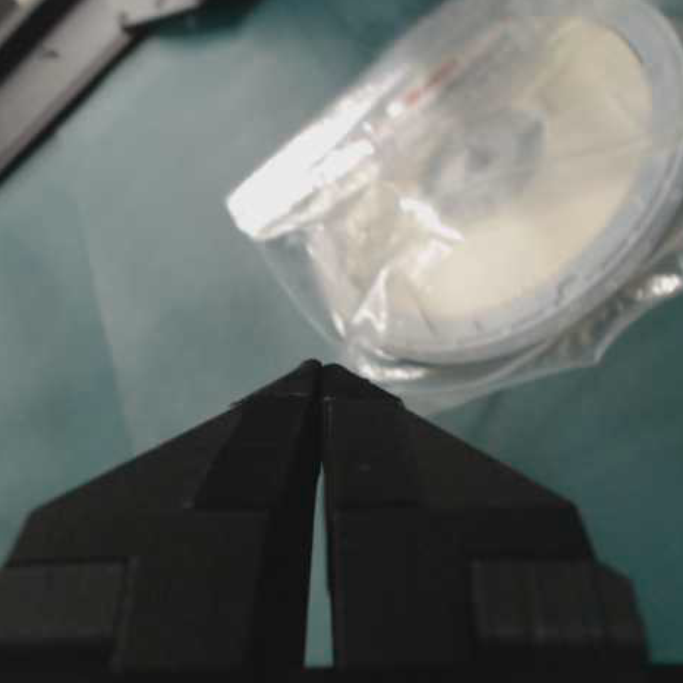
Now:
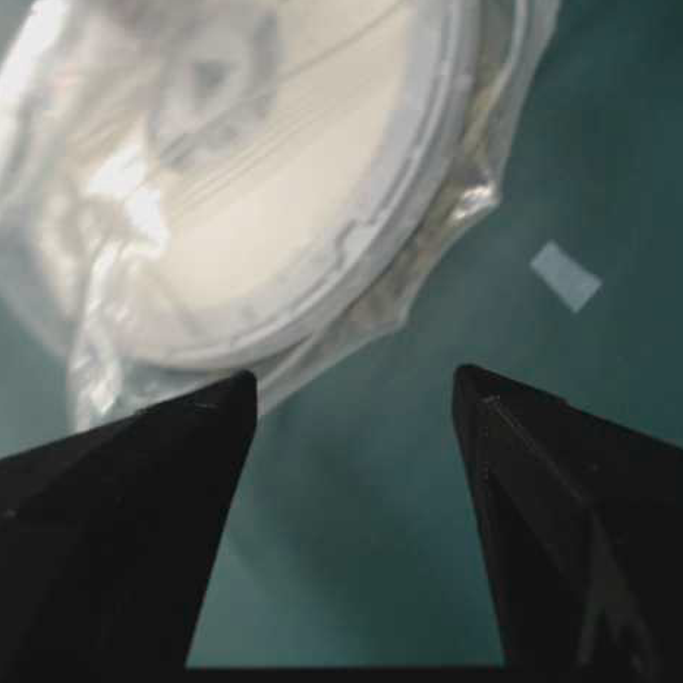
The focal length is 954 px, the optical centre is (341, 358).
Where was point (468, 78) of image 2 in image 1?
[681, 193]
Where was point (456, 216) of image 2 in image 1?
[652, 291]
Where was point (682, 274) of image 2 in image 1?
out of view
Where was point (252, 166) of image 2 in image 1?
[501, 227]
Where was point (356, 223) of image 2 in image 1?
[576, 277]
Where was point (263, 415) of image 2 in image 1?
[469, 405]
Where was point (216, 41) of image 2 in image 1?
[492, 134]
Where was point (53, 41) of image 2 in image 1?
[360, 110]
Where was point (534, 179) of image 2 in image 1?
out of view
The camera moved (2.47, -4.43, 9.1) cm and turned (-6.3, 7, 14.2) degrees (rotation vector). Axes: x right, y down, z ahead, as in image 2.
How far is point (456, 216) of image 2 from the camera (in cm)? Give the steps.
Match in image 1: (652, 291)
Lens distortion: small
Without the rotation = (652, 291) rotated by (6.3, -7, -14.2) degrees = (495, 129)
Parallax in y = 129 - 216 = -87 px
Pixels from centre = 129 - 358 = -229 px
Depth = (focal length · move down - pixels from centre · move ahead) / parallax = (954 · (-4.43) - (-229) · 9.1) / (-87) = (-4226.22 - (-2083.9)) / (-87) = -2142.32 / (-87) = 24.6 cm
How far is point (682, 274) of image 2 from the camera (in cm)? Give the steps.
Match in image 1: out of view, so can't triangulate
Depth by eye ≈ 20.8 cm
